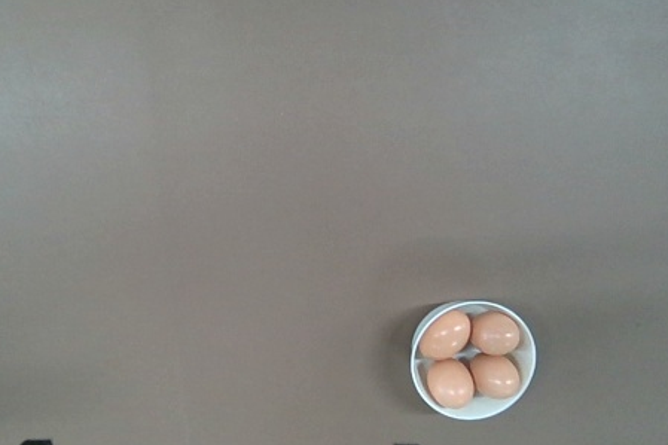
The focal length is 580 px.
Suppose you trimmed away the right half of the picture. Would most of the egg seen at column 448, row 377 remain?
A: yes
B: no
B
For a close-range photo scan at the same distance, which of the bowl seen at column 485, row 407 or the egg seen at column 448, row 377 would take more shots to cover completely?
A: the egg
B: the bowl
B
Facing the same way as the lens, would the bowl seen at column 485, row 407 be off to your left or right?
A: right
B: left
A
